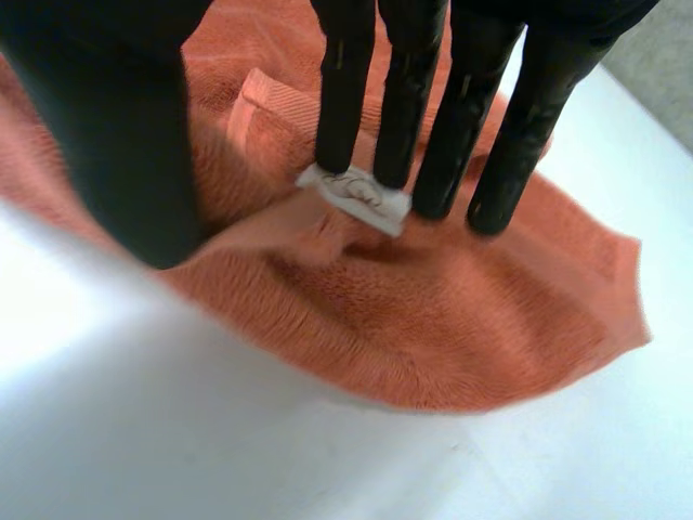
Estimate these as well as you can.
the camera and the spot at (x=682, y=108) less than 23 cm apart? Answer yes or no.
no
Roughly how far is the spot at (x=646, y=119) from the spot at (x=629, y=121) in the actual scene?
3 cm
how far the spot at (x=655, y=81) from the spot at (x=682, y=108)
5 cm
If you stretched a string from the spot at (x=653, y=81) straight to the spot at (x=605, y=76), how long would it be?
5 cm
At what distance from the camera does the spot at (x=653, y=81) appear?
52 cm
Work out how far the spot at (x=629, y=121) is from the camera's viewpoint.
52 cm
